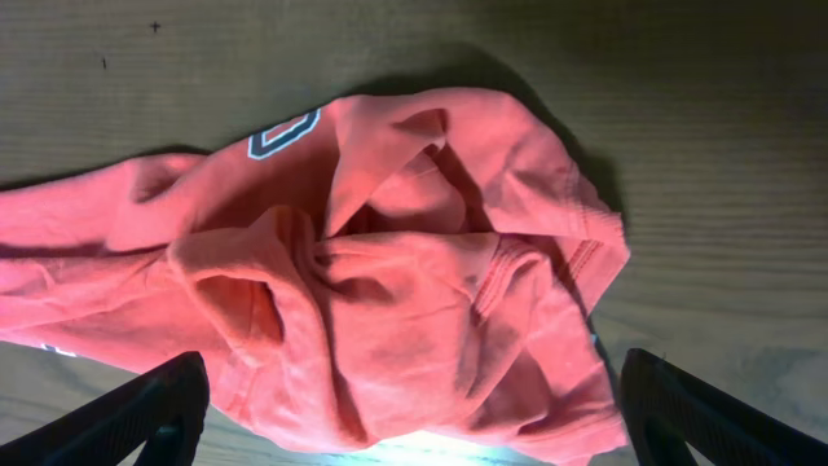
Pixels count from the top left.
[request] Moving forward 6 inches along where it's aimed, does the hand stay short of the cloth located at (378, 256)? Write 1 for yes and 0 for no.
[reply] 0
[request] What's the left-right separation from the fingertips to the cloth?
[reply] Left: 0.5 inches.
